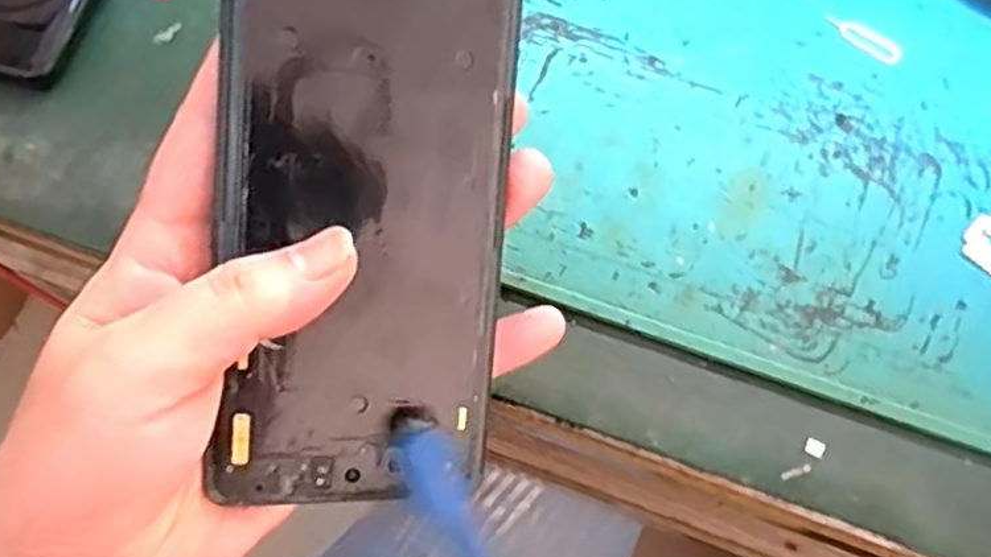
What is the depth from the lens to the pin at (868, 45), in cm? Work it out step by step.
Edge pixels: (827, 17), (900, 61)
Physical size across the view ≈ 3.3 cm
Size in pixels = √((900 − 827)² + (61 − 17)²) = 85 px
Focal length ≈ 850 px
Depth = focal length × physical size ÷ size in pixels = 850 × 3.3 ÷ 85 = 33.0 cm
